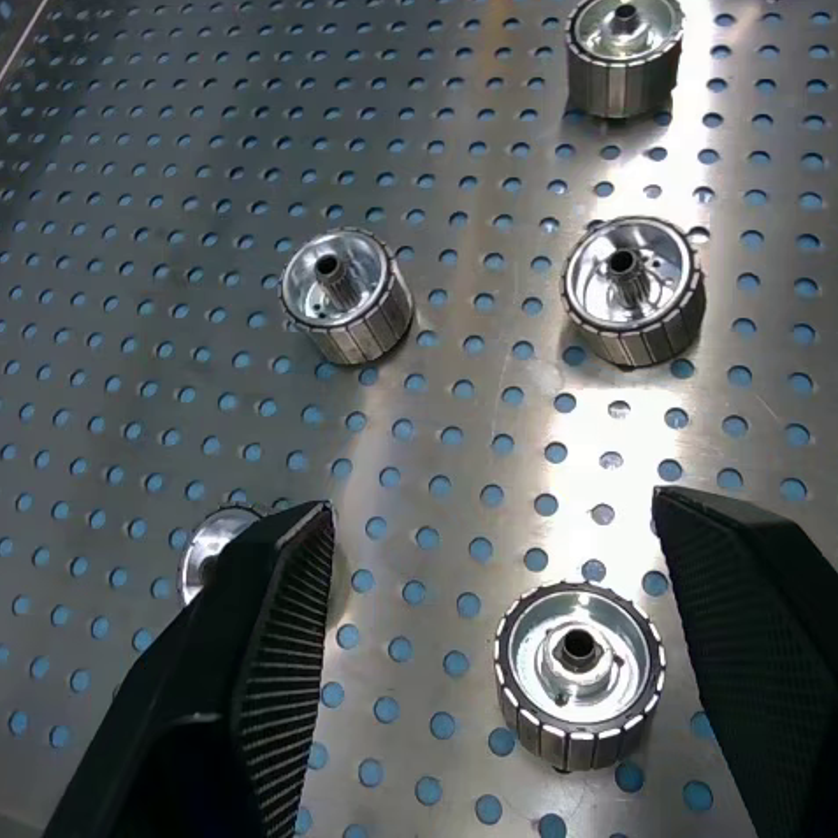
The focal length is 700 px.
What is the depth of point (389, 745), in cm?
19.6
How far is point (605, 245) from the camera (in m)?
0.215
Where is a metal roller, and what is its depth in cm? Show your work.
Position in the image: (622, 37)
Endpoints: (568, 56), (679, 56)
Size in the image = 679 - 568 = 111 px
Actual size ≈ 3.8 cm
Distance from the camera = focal length × actual size / size in the image = 700 × 3.8 / 111 = 24.0 cm
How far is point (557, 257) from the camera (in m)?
0.243
